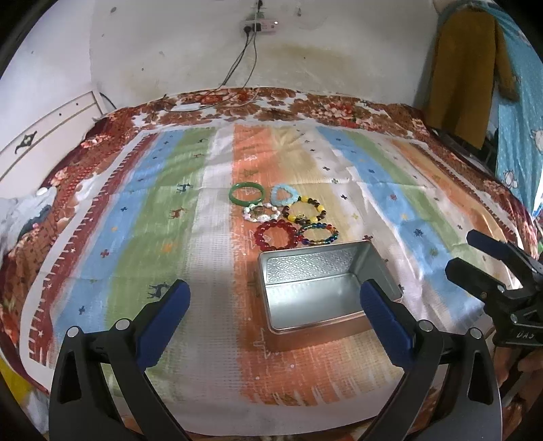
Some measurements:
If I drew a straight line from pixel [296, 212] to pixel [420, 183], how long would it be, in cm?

Roughly 45.8 centimetres.

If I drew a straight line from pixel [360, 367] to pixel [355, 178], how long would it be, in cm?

Roughly 42.1 centimetres.

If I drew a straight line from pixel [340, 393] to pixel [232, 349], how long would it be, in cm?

Roughly 12.8 centimetres.

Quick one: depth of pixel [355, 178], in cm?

Roughly 48.3 centimetres.

